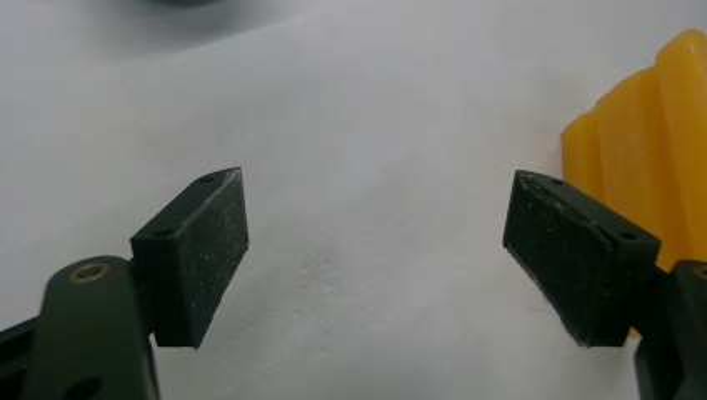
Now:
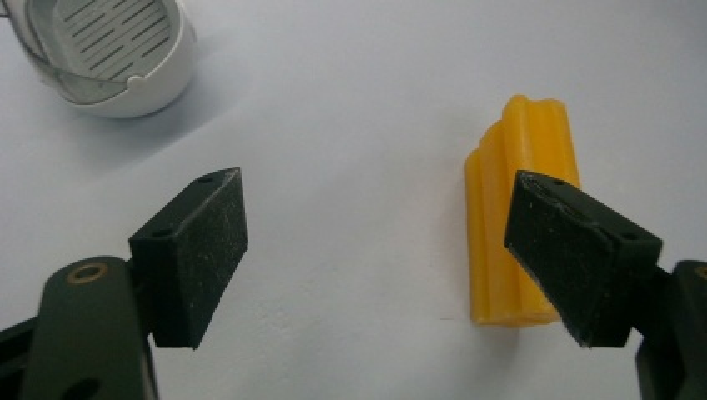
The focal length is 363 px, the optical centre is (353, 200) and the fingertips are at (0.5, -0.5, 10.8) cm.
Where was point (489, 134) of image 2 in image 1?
[622, 88]
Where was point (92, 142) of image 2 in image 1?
[114, 22]
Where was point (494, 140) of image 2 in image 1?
[634, 93]
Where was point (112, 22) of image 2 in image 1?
out of view
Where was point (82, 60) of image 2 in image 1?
out of view
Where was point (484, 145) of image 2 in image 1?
[606, 105]
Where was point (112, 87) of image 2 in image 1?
out of view
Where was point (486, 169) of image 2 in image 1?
[611, 131]
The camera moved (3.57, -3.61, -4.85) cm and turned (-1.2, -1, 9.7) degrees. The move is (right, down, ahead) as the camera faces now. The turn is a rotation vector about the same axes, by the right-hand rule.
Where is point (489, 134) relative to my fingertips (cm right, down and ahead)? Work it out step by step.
Same point in image 1: (622, 88)
Lens distortion: small
Corrected for the turn = (622, 88) rotated by (1.2, 1, -9.7) degrees = (610, 33)
Parallax in x = 610 - 489 = 121 px
Pixels from centre = 610 - 353 = 257 px
Depth = (focal length * move right - pixels from centre * move ahead) / parallax = (363 * 3.57 - 257 * (-4.85)) / 121 = (1295.91 - (-1246.45)) / 121 = 2542.36 / 121 = 21.0 cm
Right of the camera = (x - centre x) * depth / focal length = (489 - 353) * 21.0 / 363 = 7.9 cm
Down from the camera = (y - centre y) * depth / focal length = (134 - 200) * 21.0 / 363 = -3.8 cm
From the fingertips = (right, down, depth) - fingertips = (7.9, -3.8, 21.0) - (0.5, -0.5, 10.8) = (7.4, -3.3, 10.2) cm
Between the fingers? no
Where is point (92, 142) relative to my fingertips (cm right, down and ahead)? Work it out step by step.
Same point in image 1: (114, 22)
Lens distortion: small
Corrected for the turn = (114, 22) rotated by (1.2, 1, -9.7) degrees = (94, 57)
Parallax in y = 57 - 142 = -85 px
Pixels from centre = 57 - 200 = -143 px
Depth = (focal length * move down - pixels from centre * move ahead) / parallax = (363 * (-3.61) - (-143) * (-4.85)) / (-85) = (-1310.43 - 693.55) / (-85) = -2003.98 / (-85) = 23.6 cm
Right of the camera ≈ -17.2 cm
Down from the camera ≈ -3.8 cm
From the fingertips = (right, down, depth) - fingertips = (-17.2, -3.8, 23.6) - (0.5, -0.5, 10.8) = (-17.7, -3.3, 12.8) cm
Between the fingers? no
